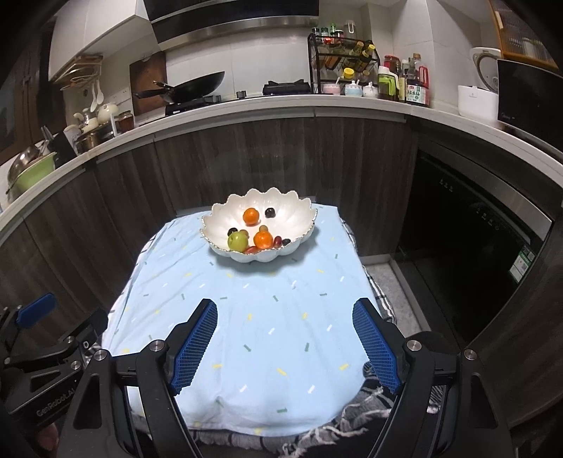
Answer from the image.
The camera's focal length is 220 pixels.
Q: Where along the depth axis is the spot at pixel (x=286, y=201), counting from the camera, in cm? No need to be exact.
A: approximately 60 cm
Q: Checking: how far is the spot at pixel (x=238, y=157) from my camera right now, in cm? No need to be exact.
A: approximately 71 cm
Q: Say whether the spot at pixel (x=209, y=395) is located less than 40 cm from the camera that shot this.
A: yes
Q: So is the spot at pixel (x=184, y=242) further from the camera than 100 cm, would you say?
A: no
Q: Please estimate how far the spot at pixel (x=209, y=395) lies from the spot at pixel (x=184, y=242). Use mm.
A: approximately 417 mm
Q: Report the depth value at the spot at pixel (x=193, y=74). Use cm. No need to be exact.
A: approximately 88 cm
